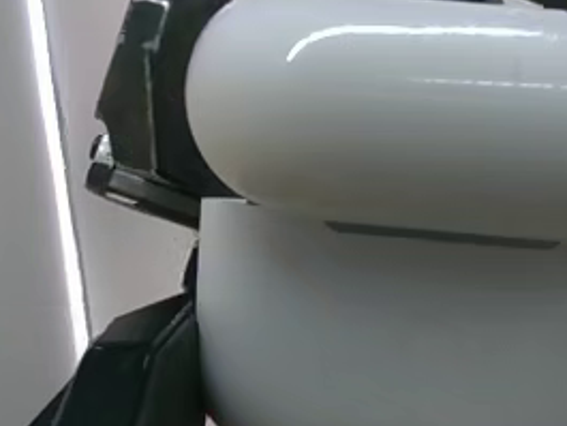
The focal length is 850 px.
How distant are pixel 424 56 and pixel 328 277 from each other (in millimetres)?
26

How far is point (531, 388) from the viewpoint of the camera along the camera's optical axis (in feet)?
0.277

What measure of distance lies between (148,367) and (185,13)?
0.294 ft

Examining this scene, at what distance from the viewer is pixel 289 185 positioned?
0.247 feet

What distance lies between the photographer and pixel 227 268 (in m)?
0.088

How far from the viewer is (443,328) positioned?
3.37 inches

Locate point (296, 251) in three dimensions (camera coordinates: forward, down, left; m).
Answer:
(0.087, 0.004, -0.001)

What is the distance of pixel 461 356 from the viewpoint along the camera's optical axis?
0.085 m

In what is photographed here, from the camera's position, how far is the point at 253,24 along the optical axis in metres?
0.074

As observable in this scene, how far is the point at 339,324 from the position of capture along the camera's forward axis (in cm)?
8.7

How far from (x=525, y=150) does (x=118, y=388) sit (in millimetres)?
41

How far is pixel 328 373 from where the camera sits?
87mm

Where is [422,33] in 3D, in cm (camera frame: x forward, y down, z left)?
(7.2, -1.5, -1.2)

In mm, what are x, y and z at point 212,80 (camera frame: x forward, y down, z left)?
(74, -11, 6)

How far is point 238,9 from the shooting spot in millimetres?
76

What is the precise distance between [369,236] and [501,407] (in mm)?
23
